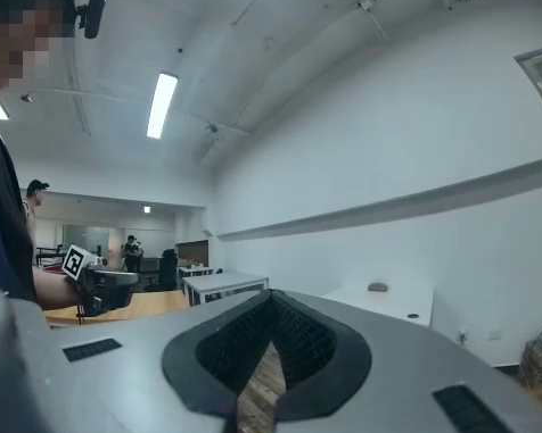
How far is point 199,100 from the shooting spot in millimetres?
2307

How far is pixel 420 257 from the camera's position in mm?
1119

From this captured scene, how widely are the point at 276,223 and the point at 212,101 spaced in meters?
2.192

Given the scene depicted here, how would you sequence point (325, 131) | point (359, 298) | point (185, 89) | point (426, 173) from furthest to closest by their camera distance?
point (185, 89) → point (325, 131) → point (359, 298) → point (426, 173)

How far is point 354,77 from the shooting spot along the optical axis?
1.414 metres

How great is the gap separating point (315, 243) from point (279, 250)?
65.3cm

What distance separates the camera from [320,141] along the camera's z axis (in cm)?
177.6

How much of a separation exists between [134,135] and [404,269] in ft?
16.007

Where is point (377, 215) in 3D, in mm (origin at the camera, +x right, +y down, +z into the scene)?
(994, -5, 1450)

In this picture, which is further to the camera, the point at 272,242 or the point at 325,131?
the point at 272,242

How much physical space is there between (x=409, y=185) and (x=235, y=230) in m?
2.751

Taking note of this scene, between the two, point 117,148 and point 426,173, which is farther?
point 117,148

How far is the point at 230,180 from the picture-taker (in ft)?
11.267

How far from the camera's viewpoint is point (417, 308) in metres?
0.798

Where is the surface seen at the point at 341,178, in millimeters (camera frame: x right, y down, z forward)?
(683, -365, 1577)

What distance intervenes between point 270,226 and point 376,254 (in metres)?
1.471

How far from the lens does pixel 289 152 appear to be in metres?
2.146

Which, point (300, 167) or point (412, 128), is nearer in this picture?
point (412, 128)

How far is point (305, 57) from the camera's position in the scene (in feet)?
5.025

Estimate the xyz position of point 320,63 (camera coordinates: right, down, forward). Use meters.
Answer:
(0.596, -1.853, 1.591)

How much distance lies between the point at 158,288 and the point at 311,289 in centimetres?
323.6

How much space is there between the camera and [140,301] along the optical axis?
1321mm

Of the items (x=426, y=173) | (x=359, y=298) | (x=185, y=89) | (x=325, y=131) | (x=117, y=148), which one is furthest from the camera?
(x=117, y=148)
